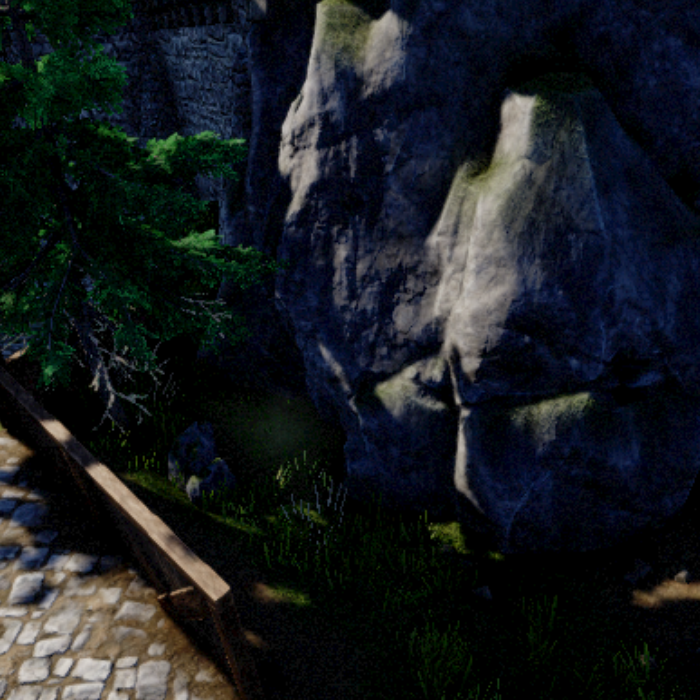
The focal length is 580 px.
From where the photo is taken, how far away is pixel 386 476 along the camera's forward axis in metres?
9.50

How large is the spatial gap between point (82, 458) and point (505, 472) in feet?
18.0

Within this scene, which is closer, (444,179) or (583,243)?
(583,243)

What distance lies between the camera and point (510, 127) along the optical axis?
803 centimetres

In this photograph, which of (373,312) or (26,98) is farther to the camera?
(373,312)

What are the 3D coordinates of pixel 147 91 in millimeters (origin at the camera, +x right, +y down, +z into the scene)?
(-6931, -8951, 19508)

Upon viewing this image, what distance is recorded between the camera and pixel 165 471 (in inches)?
381

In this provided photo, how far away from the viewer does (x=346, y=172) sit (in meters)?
9.20

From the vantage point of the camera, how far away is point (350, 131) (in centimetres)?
908

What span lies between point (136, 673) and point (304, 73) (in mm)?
9983

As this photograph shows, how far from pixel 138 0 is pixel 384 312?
1508 centimetres

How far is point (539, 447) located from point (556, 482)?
52cm

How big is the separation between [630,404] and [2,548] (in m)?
8.18

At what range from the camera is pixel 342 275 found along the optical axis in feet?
31.0

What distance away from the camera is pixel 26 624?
6579 millimetres

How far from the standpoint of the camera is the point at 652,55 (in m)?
8.28

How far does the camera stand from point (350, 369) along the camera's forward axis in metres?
9.59

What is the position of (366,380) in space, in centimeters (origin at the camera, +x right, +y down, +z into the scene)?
(29, 47, 954)

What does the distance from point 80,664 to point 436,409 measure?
17.5 feet

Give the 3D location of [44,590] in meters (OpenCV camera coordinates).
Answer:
(-3.43, 2.68, 6.93)

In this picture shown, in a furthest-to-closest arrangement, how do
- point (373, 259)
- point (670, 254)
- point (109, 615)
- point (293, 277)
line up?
point (293, 277), point (373, 259), point (670, 254), point (109, 615)

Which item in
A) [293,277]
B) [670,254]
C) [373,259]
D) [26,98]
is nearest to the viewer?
[26,98]

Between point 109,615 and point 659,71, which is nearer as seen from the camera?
point 109,615
